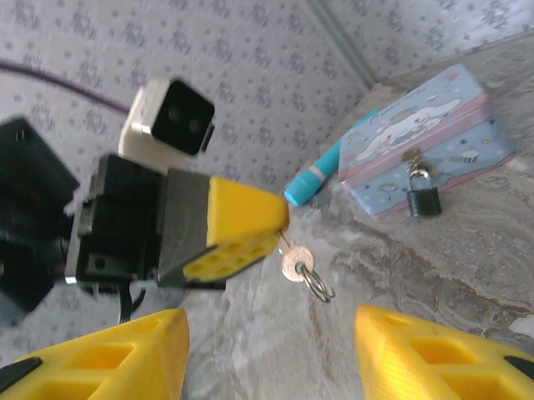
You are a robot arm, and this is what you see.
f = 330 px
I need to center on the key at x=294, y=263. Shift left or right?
right
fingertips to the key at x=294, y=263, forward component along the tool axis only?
5.4 cm
